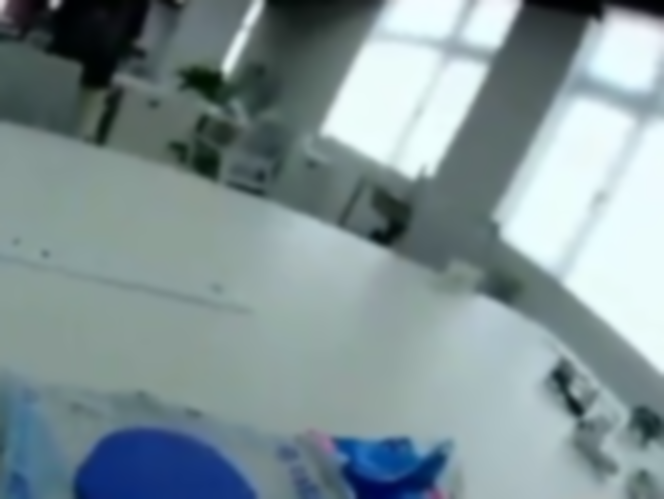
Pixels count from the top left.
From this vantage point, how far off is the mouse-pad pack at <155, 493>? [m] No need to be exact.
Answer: About 0.2 m
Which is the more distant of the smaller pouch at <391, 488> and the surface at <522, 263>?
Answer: The surface at <522, 263>
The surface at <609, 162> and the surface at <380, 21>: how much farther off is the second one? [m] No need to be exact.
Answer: About 2.0 m
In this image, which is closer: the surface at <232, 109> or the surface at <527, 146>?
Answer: The surface at <527, 146>
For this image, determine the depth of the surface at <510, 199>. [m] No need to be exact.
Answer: About 2.8 m
